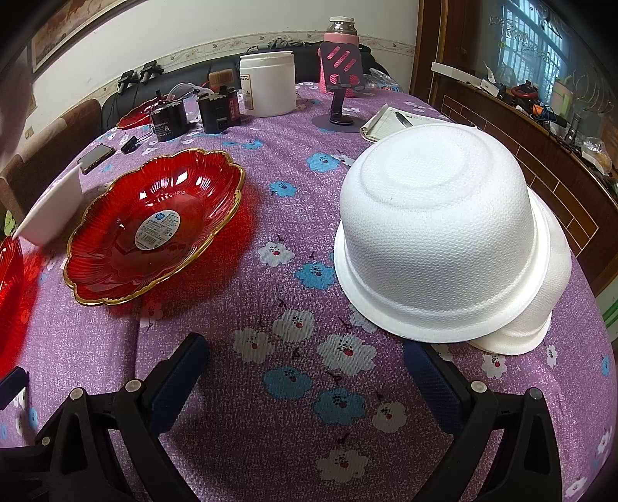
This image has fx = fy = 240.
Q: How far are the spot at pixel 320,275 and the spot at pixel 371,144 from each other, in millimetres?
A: 196 mm
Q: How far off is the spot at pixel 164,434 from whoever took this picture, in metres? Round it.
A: 0.08 m
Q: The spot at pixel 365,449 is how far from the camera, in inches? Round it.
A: 3 in
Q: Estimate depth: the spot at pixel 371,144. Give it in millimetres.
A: 245 mm
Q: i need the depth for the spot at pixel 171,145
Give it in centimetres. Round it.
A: 27 cm
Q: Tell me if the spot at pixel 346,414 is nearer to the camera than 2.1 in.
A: No
